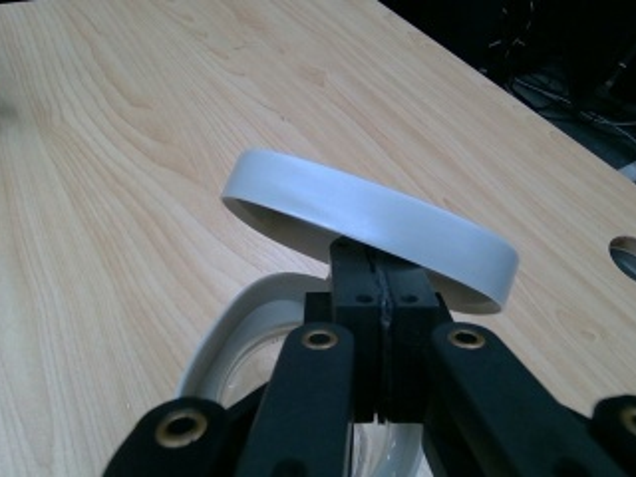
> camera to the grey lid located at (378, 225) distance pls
0.093 meters
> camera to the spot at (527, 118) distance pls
0.435 meters
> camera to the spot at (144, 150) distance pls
0.339 meters
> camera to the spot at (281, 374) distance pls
0.063 meters
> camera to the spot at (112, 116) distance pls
0.359 meters
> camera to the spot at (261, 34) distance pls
0.472 meters
